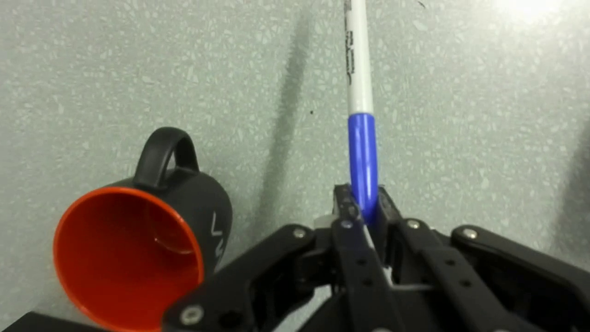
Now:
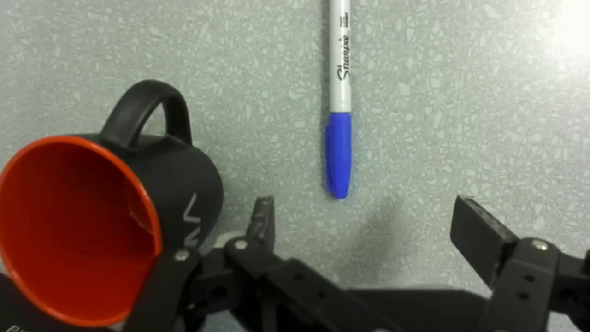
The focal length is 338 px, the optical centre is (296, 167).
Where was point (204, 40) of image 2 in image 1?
[192, 80]
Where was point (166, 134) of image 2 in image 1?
[176, 167]
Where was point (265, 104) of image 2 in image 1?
[253, 126]
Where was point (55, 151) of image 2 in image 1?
[96, 200]
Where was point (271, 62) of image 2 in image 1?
[252, 90]
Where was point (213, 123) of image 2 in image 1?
[212, 149]
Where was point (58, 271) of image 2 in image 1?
[112, 296]
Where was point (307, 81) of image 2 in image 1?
[285, 102]
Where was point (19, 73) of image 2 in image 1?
[27, 134]
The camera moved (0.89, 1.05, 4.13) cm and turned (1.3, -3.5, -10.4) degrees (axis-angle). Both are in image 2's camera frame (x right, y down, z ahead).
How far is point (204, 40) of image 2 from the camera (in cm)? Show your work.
Same point in image 1: (192, 80)
Lens distortion: small
Without the rotation = (192, 80) rotated by (-1.3, 3.5, 10.4) degrees = (231, 74)
Shift in y = 74 - 40 = 34 px
Pixels from centre = 74 - 167 = -93 px
Depth = (focal length × move down - pixels from centre × move ahead) / shift = (338 × 1.05 - (-93) × 4.13) / 34 = (354.9 - (-384.09)) / 34 = 738.99 / 34 = 21.7 cm
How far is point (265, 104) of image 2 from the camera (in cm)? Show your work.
Same point in image 1: (253, 126)
Lens distortion: small
Without the rotation = (253, 126) rotated by (-1.3, 3.5, 10.4) degrees = (281, 129)
Shift in y = 129 - 104 = 25 px
Pixels from centre = 129 - 167 = -38 px
Depth = (focal length × move down - pixels from centre × move ahead) / shift = (338 × 1.05 - (-38) × 4.13) / 25 = (354.9 - (-156.94)) / 25 = 511.84 / 25 = 20.5 cm
